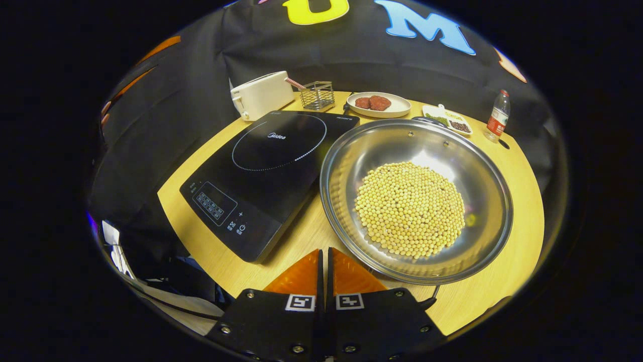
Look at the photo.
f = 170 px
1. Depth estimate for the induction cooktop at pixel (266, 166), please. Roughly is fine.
245 millimetres.
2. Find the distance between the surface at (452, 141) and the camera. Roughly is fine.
Its depth is about 202 millimetres.
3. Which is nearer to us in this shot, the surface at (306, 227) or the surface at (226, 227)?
The surface at (226, 227), I think.
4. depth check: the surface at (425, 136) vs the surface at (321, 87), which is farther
That would be the surface at (321, 87).
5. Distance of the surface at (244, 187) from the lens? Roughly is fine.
It's about 220 millimetres away.
